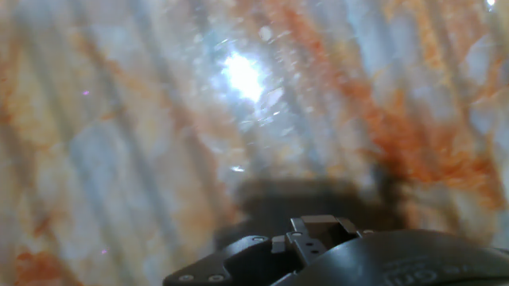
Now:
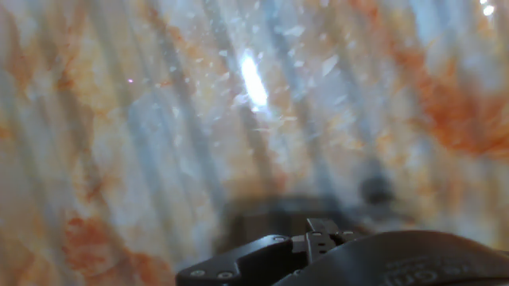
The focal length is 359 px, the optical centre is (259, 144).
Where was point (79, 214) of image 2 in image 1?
[28, 249]
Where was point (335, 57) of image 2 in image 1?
[280, 89]
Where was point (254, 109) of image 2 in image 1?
[199, 141]
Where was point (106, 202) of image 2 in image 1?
[54, 237]
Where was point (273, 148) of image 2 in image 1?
[221, 180]
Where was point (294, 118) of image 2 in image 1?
[242, 150]
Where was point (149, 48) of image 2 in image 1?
[88, 82]
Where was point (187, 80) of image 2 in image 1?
[128, 114]
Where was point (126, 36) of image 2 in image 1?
[64, 69]
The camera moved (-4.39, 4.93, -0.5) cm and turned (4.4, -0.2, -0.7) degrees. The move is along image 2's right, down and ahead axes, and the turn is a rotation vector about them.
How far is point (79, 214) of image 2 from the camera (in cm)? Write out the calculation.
In image 1: (28, 249)
Lens distortion: small
Without the rotation = (28, 249) rotated by (-4.4, 0.2, 0.7) degrees = (22, 276)
Parallax in y = 276 - 214 = 62 px
Pixels from centre = 276 - 144 = 132 px
Depth = (focal length * move down - pixels from centre * move ahead) / parallax = (359 * 4.93 - 132 * (-0.5)) / 62 = (1769.87 - (-66)) / 62 = 1835.87 / 62 = 29.6 cm
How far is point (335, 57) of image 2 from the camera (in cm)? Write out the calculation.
In image 1: (280, 89)
Lens distortion: small
Without the rotation = (280, 89) rotated by (-4.4, 0.2, 0.7) degrees = (282, 117)
Parallax in y = 117 - 57 = 60 px
Pixels from centre = 117 - 144 = -27 px
Depth = (focal length * move down - pixels from centre * move ahead) / parallax = (359 * 4.93 - (-27) * (-0.5)) / 60 = (1769.87 - 13.5) / 60 = 1756.37 / 60 = 29.3 cm
